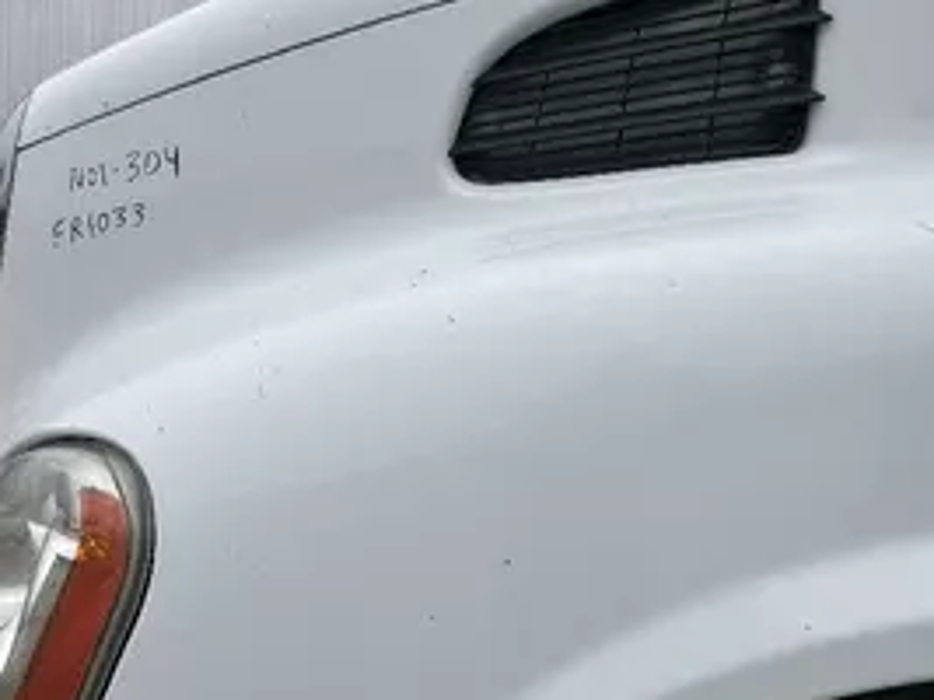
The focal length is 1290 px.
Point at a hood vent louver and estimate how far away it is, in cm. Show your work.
Position in the image: (652, 82)
Edge pixels: (456, 141), (816, 33)
Span in the image = √((816 − 456)² + (141 − 33)²) = 376 px
Real span ≈ 53.7 cm
Depth = focal length × real span / span in the image = 1290 × 53.7 / 376 = 184.2 cm
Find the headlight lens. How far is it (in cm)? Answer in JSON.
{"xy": [36, 596], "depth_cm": 167.8}
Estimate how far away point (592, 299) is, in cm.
162.9
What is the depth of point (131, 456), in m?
1.70
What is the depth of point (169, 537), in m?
1.64
